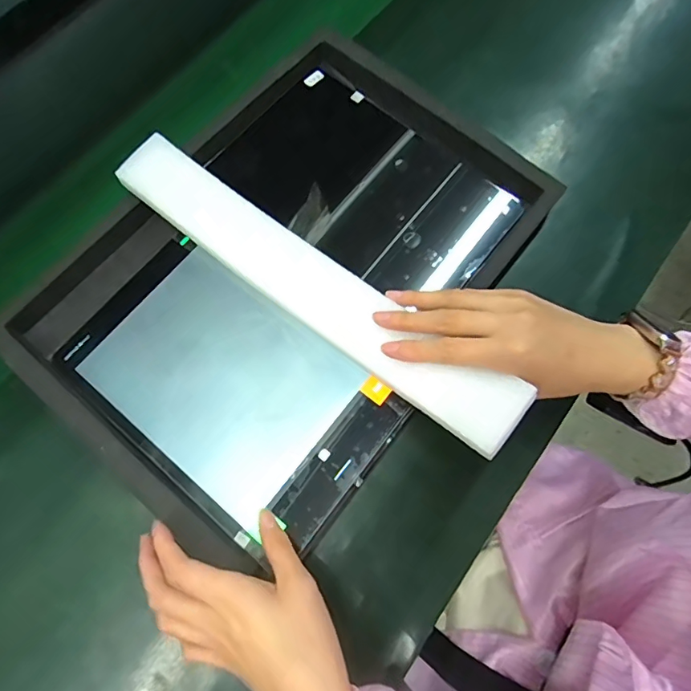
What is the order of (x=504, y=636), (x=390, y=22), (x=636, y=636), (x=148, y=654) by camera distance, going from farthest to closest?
(x=390, y=22) → (x=504, y=636) → (x=148, y=654) → (x=636, y=636)

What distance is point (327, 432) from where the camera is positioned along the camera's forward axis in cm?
36.7

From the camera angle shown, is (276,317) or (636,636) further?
(276,317)

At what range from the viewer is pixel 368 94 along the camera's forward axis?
471 mm

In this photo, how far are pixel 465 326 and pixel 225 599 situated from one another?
22.6 cm

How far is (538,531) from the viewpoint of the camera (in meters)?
0.472

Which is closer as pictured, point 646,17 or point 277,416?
point 277,416

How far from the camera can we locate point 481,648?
1.413ft

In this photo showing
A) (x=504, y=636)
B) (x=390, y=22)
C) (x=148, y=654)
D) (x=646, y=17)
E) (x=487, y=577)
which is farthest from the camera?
(x=390, y=22)

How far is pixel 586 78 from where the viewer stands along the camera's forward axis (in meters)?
0.701

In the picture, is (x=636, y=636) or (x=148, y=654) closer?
(x=636, y=636)

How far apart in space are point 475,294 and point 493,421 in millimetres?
90

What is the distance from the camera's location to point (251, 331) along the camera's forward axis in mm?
398

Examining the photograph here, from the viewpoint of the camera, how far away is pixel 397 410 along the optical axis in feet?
1.200

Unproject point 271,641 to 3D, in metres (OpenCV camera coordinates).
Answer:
(-0.042, 0.166, 0.275)

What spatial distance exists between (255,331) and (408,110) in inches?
10.46

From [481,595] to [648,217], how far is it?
0.474m

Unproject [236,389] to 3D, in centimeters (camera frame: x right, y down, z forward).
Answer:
(-8.7, 3.5, 38.5)

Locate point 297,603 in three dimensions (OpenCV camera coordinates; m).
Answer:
(-0.029, 0.152, 0.288)

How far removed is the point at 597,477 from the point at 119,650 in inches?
17.85

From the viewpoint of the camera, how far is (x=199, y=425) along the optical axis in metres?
0.373

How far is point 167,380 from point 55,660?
21.6 centimetres

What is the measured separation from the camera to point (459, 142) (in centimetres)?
45.8
